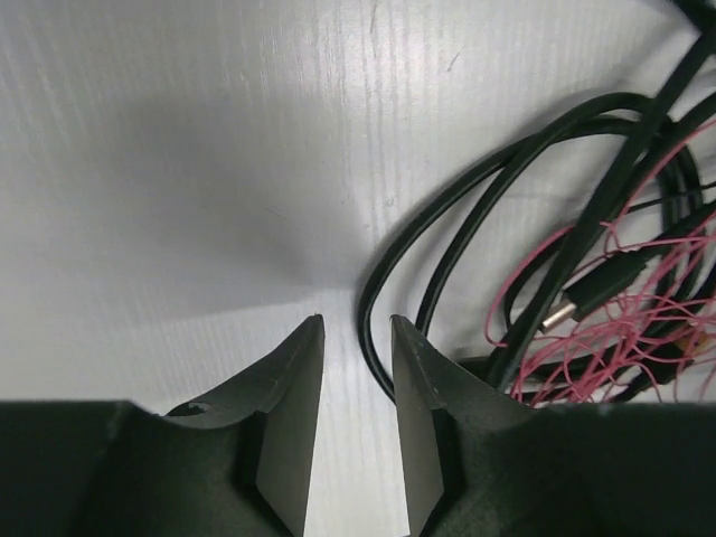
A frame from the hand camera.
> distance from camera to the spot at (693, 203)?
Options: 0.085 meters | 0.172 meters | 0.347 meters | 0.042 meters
0.172 meters
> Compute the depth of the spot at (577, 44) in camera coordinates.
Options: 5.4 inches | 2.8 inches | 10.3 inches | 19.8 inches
5.4 inches
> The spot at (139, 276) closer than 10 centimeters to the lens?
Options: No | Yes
No
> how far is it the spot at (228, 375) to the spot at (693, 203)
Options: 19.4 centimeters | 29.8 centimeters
19.4 centimeters
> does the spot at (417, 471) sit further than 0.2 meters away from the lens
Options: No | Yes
No
